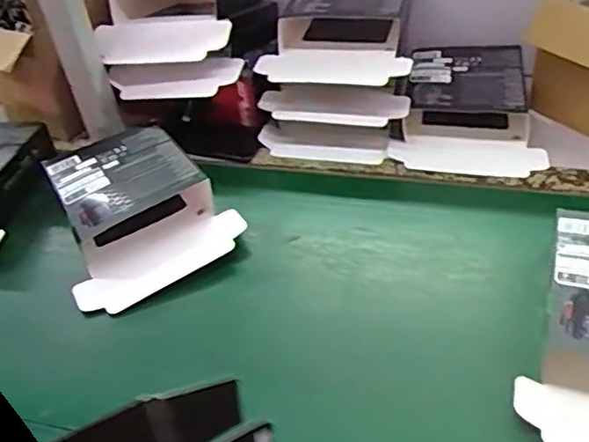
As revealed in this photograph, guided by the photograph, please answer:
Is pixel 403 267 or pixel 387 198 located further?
pixel 387 198

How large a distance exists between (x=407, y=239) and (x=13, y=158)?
50.2 cm

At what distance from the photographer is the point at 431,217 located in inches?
29.42

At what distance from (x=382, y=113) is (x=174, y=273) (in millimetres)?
348

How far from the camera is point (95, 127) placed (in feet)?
2.910

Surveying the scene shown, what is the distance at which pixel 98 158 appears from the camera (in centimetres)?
75.5

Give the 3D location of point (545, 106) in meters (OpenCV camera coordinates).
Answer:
(0.373, -0.169, 0.920)

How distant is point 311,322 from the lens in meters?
0.650

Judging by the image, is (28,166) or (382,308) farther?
(28,166)

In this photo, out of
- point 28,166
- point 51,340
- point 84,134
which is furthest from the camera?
point 84,134

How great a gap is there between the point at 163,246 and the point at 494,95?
48.3 centimetres

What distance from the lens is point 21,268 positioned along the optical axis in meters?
0.716

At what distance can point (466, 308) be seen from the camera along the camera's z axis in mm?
653

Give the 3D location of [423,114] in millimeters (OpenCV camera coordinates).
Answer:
(177, -146, 853)

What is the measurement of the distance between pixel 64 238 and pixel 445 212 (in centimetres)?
46.7

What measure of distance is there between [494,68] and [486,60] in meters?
0.026

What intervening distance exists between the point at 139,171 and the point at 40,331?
0.705 ft

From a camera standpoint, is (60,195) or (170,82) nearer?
(60,195)

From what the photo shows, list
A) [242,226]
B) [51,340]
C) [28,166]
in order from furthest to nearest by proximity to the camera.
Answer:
[28,166] > [242,226] > [51,340]

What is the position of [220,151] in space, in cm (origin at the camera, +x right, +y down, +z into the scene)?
(-10.9, -10.3, 91.1)

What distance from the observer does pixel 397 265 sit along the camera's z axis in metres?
0.690

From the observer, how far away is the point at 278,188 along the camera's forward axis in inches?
31.72

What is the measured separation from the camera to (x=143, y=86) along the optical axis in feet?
2.732
